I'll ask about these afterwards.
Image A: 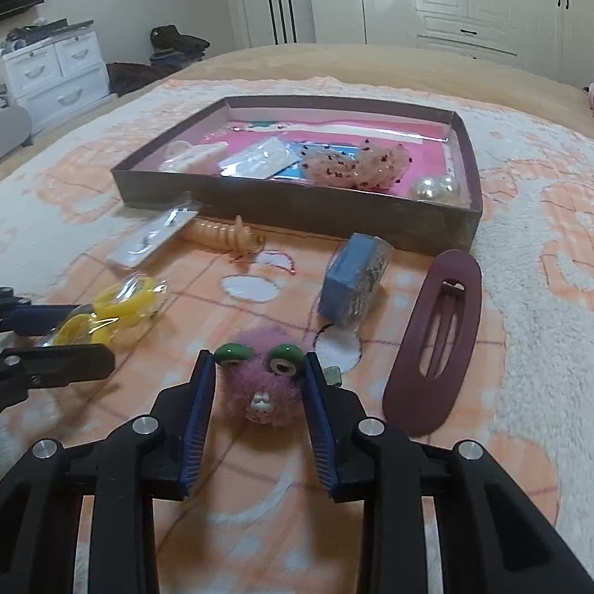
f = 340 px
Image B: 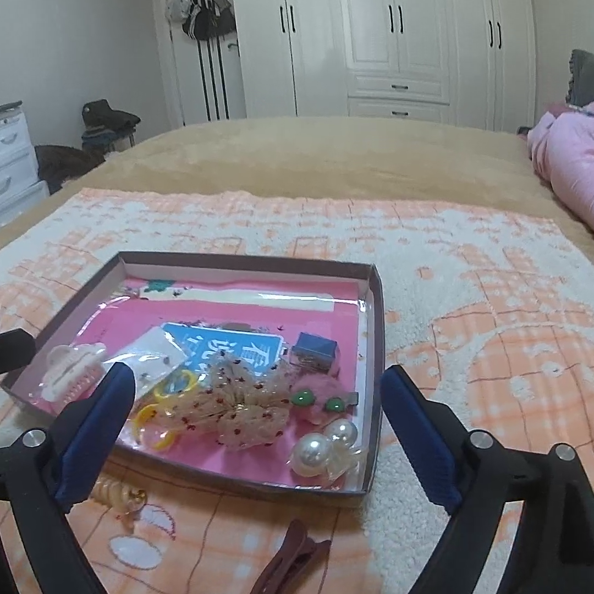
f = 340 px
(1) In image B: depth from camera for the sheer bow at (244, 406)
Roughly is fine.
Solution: Somewhere near 211 mm.
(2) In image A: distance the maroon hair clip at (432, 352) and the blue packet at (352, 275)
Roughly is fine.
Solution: roughly 52 mm
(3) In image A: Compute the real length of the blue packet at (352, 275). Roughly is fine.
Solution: My estimate is 51 mm.
